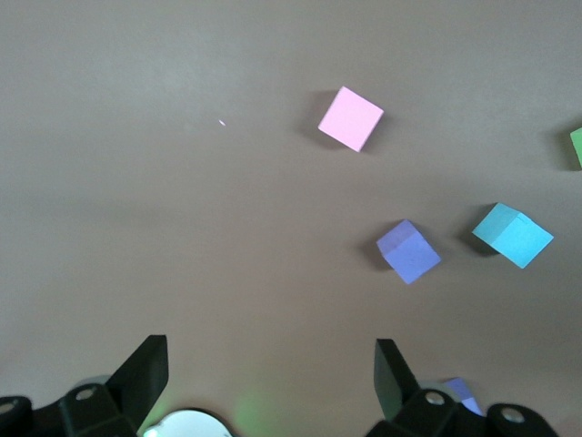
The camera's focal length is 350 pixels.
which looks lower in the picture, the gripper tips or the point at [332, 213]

The gripper tips.

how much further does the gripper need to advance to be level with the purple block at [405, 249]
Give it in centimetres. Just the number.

33

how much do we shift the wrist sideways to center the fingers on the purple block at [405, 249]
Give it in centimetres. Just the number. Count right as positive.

+16

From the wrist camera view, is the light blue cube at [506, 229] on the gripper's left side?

No.

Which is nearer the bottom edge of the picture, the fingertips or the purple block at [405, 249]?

The fingertips.

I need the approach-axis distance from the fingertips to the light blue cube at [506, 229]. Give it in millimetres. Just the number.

317

